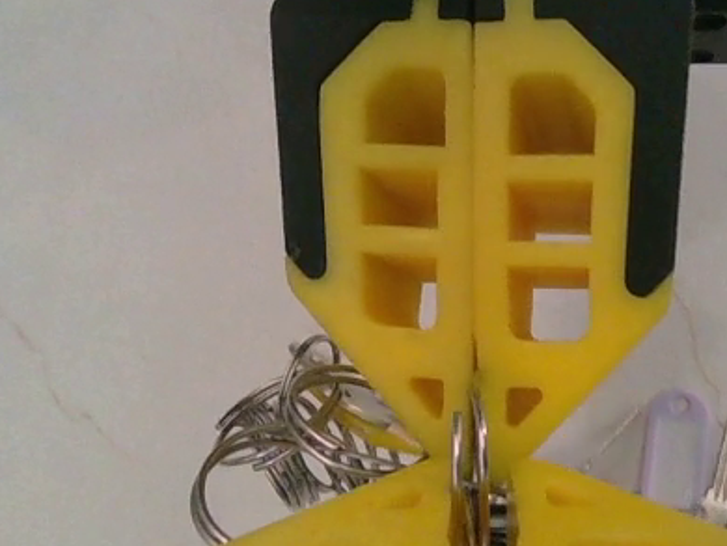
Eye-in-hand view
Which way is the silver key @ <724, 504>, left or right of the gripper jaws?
right
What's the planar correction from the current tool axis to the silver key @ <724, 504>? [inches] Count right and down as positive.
(3.4, 5.1)
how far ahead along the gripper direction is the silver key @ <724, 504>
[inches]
4.7
